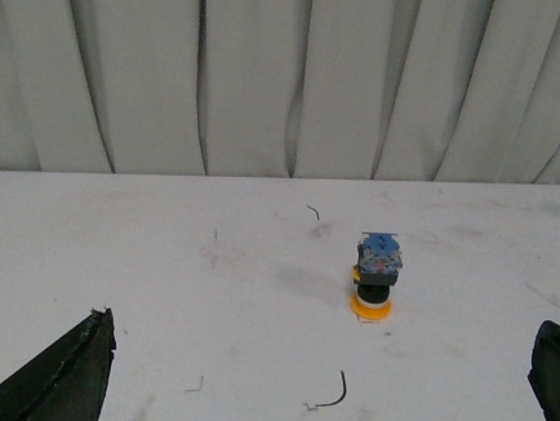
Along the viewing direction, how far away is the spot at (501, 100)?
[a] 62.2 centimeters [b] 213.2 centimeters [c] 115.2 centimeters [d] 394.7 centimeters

a

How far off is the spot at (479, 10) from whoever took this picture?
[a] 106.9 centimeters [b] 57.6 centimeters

b

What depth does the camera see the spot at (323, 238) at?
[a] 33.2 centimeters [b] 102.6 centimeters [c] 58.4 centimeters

c

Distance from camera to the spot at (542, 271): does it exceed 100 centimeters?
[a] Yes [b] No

b

